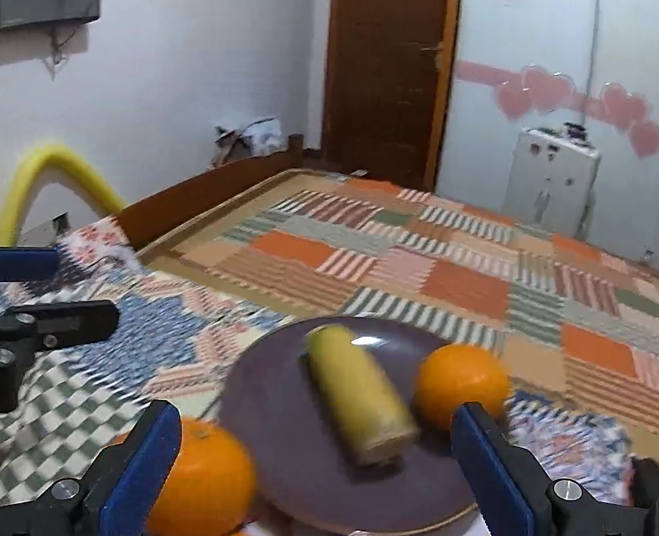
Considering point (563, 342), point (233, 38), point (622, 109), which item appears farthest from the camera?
point (233, 38)

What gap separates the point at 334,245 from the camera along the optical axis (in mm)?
930

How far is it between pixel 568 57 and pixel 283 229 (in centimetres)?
169.9

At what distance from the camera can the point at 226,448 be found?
0.17m

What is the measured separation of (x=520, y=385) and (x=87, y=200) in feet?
4.86

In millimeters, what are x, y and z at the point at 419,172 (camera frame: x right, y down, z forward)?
(619, -661, 2689)

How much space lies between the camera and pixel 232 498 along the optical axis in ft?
0.50

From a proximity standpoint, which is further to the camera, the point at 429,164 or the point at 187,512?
the point at 429,164

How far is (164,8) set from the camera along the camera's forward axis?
4.368 feet

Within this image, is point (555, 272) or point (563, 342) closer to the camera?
point (563, 342)

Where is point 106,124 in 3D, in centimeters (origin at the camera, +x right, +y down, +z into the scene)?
(-82.6, -56.2, 128.2)

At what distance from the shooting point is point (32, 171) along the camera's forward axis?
100.6cm

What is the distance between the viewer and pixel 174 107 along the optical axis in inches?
63.33

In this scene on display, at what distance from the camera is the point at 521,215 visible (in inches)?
64.74

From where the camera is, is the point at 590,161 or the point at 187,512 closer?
the point at 187,512

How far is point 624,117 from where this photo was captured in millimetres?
1501

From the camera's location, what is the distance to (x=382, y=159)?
2777 mm

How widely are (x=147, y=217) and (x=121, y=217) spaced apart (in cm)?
7.9

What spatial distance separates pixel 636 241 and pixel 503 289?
154.0 cm

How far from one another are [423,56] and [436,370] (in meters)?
2.62

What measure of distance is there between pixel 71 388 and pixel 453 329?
599mm

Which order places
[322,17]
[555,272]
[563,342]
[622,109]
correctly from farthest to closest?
[322,17] → [622,109] → [555,272] → [563,342]

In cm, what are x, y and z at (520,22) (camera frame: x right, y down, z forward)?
(94.5, -123.7, 156.5)
